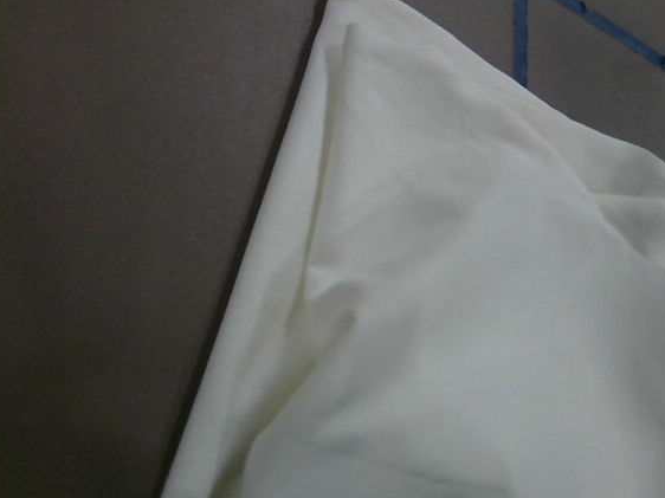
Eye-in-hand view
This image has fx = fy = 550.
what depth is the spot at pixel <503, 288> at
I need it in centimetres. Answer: It's roughly 21.6 cm from the lens.
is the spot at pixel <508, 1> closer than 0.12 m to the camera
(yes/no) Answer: no
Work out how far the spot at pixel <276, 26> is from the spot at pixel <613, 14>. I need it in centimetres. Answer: Close to 21.8 cm.
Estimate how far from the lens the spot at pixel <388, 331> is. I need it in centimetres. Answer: 18.3 cm from the camera.
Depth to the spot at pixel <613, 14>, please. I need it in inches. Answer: Close to 11.9 in.
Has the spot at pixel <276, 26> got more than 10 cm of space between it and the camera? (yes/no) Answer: yes
